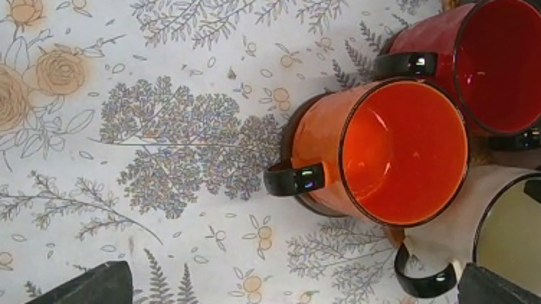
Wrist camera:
Suppose the orange cup at x=377, y=149 moved straight down the image without any sideways drift. Would it end up in the left half of the frame? No
After turning the printed photo 360 degrees, which side of the red cup at x=489, y=52 is the orange cup at x=377, y=149 on, right or left? Left
To close the horizontal gap between the red cup at x=489, y=52 and the gripper by moving only the gripper, should it be shifted left or right? Right
In top-left-origin pixel coordinates, would checking whether the y of the red cup at x=489, y=52 exceeds the y of the orange cup at x=377, y=149 return true? No
